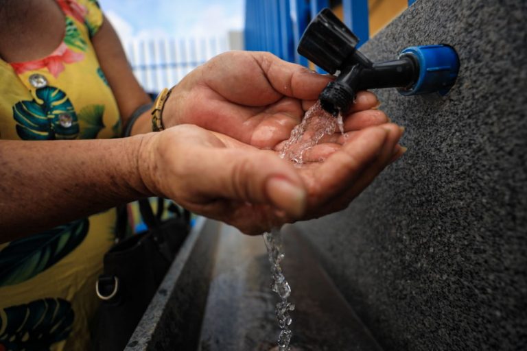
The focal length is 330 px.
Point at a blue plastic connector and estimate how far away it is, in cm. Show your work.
Position in the image: (433, 68)
Opposite edges: (412, 94), (451, 46)
Span in the image = sqrt((451 - 412)^2 + (94 - 46)^2) = 62 px
Physical span ≈ 3.4 cm
Depth = focal length * physical span / span in the image = 330 * 3.4 / 62 = 18.1 cm
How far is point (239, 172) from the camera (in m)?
0.146
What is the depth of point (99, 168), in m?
0.204
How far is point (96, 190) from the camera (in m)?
0.208
